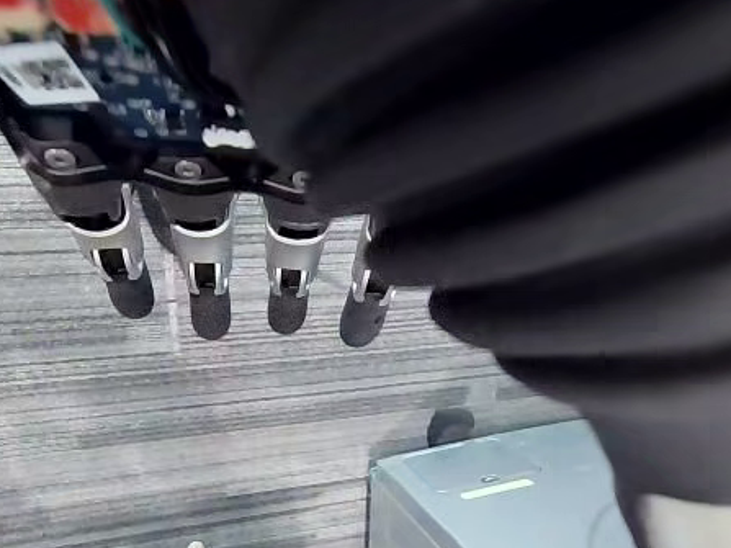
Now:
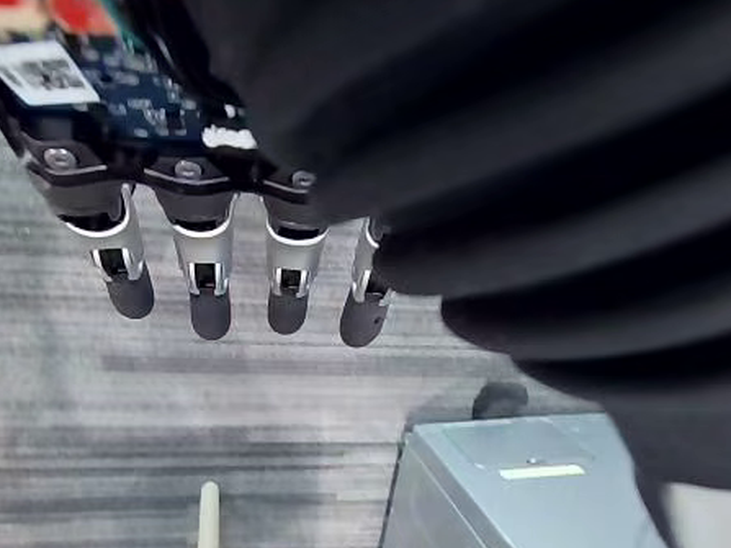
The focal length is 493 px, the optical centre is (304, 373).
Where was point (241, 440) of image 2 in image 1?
[219, 496]
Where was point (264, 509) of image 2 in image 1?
out of view
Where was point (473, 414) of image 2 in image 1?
[429, 442]
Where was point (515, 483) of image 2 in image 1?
[475, 502]
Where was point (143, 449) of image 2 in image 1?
[126, 518]
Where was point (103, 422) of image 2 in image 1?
[85, 498]
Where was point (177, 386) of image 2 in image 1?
[153, 454]
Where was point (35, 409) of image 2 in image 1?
[16, 496]
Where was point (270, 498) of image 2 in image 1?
[256, 547]
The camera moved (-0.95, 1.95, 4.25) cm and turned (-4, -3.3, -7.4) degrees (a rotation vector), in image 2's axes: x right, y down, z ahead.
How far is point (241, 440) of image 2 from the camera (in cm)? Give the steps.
In image 1: (219, 496)
Lens distortion: small
Corrected for the turn = (219, 496) rotated by (4, 3.3, 7.4) degrees = (236, 449)
Shift in y = 449 - 440 = 9 px, too small to triangulate
Depth by eye ~ 67.5 cm
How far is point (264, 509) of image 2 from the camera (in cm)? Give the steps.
In image 1: out of view, so can't triangulate
Depth by eye ~ 74.4 cm
